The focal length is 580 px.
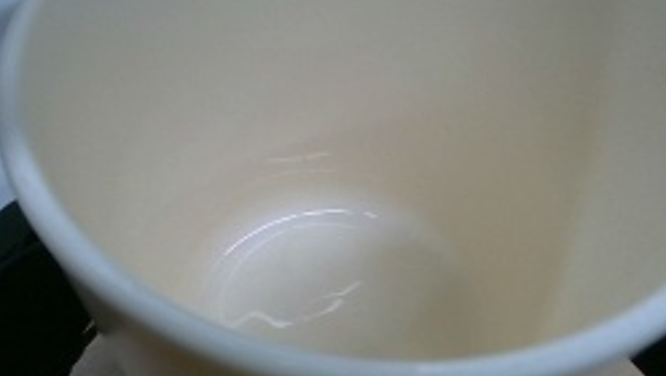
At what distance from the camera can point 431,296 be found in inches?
4.82

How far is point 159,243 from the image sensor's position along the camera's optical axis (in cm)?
10.7

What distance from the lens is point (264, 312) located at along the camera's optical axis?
119 millimetres

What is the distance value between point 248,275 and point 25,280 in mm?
59

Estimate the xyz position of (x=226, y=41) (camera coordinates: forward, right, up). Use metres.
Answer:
(0.099, -0.018, 0.025)

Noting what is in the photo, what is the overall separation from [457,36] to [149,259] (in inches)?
2.65

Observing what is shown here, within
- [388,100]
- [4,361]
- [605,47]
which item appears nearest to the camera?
[4,361]

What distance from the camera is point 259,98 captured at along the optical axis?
111mm

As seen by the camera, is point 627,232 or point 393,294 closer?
point 627,232

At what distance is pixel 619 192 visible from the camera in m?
0.086

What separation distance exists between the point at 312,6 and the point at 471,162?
0.042m

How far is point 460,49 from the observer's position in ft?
0.339

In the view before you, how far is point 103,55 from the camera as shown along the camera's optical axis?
0.079 m

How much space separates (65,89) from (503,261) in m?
0.082

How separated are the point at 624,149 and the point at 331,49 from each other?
0.051 meters

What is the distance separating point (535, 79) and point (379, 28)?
2.8 centimetres

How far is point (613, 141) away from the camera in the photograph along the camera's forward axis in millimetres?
88

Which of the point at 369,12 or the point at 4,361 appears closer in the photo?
the point at 4,361

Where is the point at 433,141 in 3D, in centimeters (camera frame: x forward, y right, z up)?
(11.9, 2.0, 0.9)

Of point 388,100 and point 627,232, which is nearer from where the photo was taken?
point 627,232

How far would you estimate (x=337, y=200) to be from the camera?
0.447ft

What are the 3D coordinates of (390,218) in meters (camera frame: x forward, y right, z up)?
(0.135, 0.013, -0.007)

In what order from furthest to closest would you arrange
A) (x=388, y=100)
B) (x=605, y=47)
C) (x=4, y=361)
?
(x=388, y=100), (x=605, y=47), (x=4, y=361)
